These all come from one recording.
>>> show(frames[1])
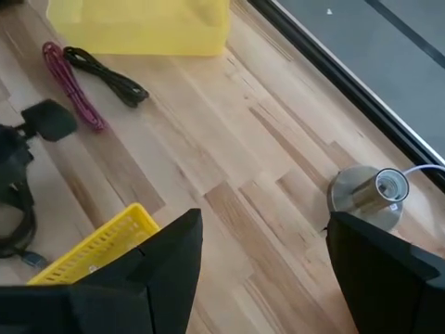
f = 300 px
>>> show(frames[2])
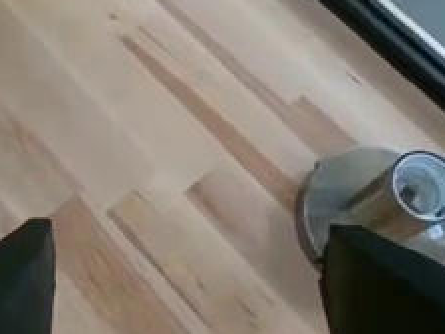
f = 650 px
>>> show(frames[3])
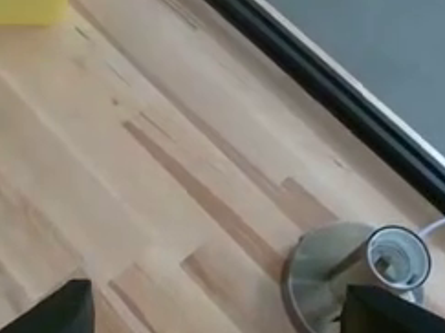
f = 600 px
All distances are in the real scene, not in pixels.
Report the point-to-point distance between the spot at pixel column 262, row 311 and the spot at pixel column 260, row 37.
About 243 millimetres

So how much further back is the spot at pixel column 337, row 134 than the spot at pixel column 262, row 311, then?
About 86 millimetres

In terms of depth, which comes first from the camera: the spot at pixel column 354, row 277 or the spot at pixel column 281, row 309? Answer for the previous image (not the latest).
The spot at pixel column 354, row 277

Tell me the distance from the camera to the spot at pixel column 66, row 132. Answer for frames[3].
About 453 millimetres

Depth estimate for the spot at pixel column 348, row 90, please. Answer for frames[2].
About 483 millimetres

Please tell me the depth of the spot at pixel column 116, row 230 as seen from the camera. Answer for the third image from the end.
About 351 millimetres

